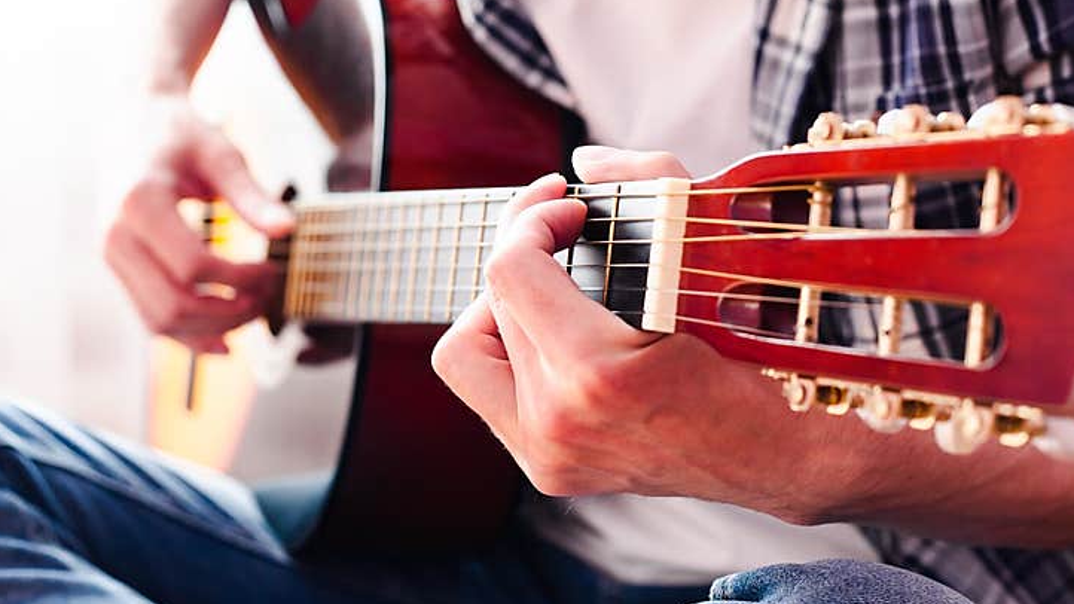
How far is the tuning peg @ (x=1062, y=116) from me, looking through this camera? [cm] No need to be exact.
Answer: Close to 59 cm.
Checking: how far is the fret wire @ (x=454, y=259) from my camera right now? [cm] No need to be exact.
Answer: I'd say 87 cm.
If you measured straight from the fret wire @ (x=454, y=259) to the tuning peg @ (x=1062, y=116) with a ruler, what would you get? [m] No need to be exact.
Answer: Roughly 0.35 m in a straight line.
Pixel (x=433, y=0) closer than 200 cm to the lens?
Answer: Yep.
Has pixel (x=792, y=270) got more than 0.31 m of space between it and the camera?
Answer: Yep.
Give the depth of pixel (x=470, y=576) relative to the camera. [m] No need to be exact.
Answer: The depth is 1.06 m.
